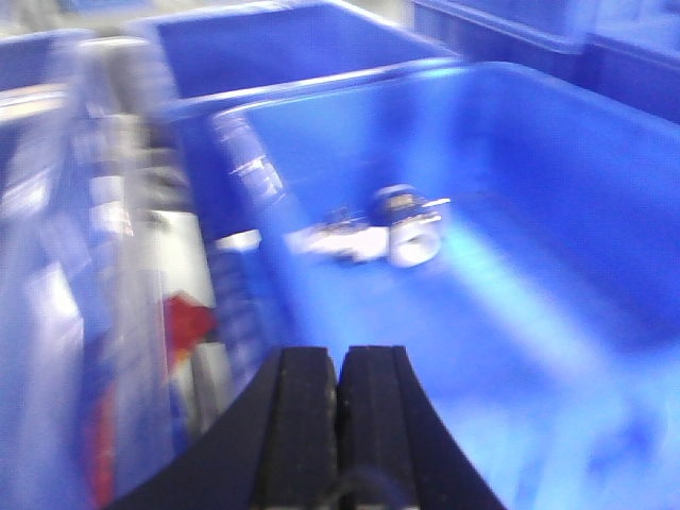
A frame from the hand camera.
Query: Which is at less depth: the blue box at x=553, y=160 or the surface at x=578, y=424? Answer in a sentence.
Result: It's the surface at x=578, y=424.
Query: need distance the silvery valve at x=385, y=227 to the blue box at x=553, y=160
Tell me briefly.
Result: Around 18.2 cm, point to point.
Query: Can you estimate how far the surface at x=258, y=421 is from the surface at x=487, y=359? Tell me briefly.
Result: Just about 38.0 cm.
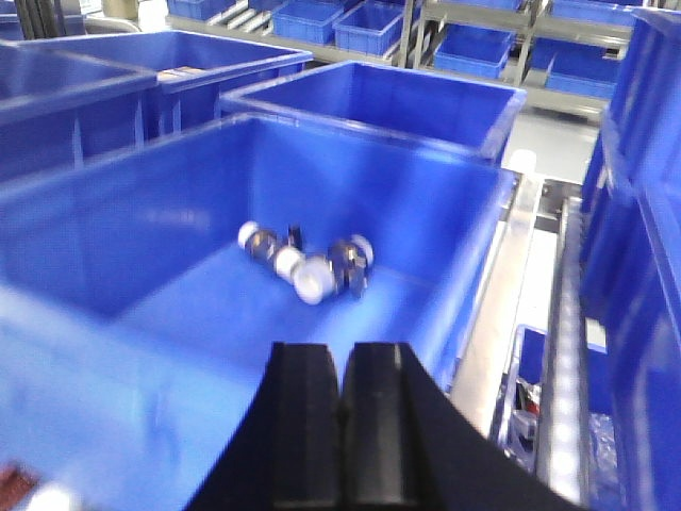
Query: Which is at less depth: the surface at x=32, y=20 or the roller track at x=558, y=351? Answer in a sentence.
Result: It's the roller track at x=558, y=351.
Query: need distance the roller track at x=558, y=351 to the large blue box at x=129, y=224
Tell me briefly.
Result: Around 46.9 cm, point to point.
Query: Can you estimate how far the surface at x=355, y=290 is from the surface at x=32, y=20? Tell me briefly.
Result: Just about 78.6 cm.
